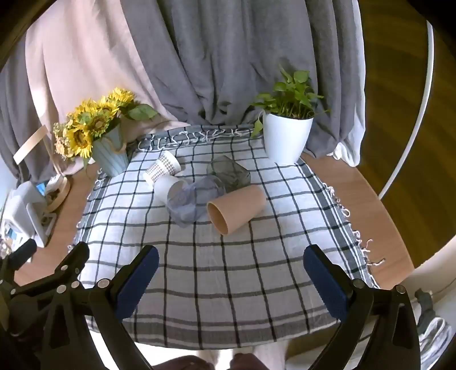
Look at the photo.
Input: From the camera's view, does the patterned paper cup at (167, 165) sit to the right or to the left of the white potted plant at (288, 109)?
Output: Left
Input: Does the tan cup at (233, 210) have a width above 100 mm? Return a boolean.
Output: False
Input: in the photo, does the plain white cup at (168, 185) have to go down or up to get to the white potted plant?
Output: Up
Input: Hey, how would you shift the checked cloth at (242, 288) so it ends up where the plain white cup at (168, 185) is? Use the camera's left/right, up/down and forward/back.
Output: 157 mm to the left, 185 mm up, 89 mm forward
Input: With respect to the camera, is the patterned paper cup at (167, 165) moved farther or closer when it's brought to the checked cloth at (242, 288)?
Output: Closer
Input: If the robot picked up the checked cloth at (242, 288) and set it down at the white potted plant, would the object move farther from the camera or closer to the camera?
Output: Farther
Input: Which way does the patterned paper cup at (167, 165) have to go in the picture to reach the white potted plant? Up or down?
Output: Up
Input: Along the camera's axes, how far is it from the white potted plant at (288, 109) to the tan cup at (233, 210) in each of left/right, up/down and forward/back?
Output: 155 mm to the left, 263 mm down, 104 mm back
